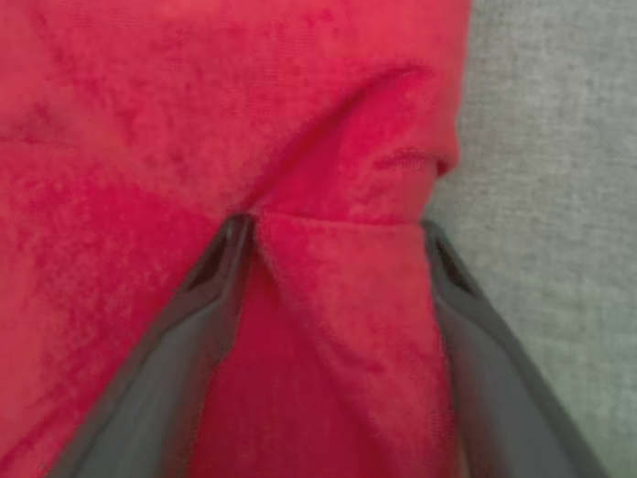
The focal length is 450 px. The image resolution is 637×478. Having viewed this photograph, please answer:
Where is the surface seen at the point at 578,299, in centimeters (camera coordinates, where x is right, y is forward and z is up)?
(5.0, 8.5, -1.2)

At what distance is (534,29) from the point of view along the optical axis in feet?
0.311

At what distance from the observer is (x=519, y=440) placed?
6.3 cm

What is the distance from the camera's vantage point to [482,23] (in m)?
0.098

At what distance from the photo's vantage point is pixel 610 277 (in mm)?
84

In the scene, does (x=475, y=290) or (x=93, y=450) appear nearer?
(x=93, y=450)

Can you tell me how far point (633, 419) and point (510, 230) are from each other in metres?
0.041

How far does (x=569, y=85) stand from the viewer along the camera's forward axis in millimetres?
91

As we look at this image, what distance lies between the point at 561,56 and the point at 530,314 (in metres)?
0.056

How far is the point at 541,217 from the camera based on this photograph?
0.291 ft

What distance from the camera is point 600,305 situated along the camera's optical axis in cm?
8.4

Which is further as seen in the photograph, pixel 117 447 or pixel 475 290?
pixel 475 290

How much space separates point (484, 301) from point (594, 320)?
2.3 centimetres

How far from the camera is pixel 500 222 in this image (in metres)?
0.091

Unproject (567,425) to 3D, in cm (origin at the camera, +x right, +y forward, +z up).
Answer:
(3.5, 6.3, -2.6)

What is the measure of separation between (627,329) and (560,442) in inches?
1.39

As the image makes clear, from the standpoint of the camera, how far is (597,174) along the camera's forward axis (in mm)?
87

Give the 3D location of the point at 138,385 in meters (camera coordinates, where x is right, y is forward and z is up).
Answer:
(-0.027, 0.069, -0.022)

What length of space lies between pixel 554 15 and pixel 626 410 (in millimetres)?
83

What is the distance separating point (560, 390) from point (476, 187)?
0.042 meters
